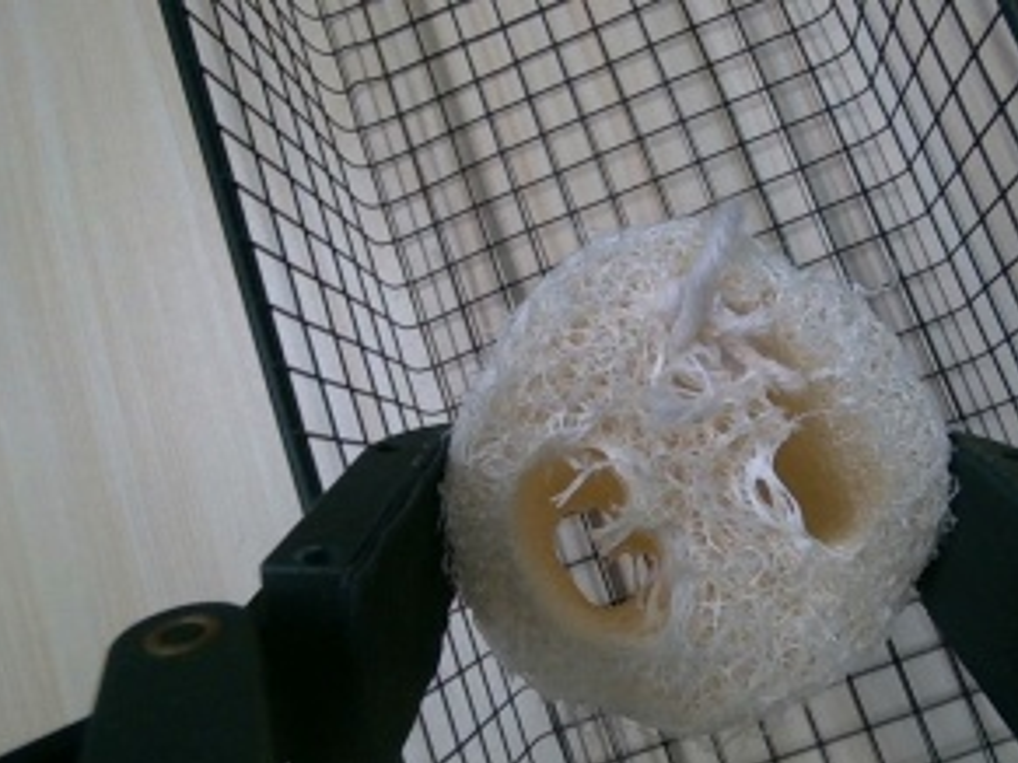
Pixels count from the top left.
the loofah sponge near (x=701, y=411) z distance from camera - 7.7 centimeters
the loofah sponge near (x=701, y=411) breadth - 5.1 centimeters
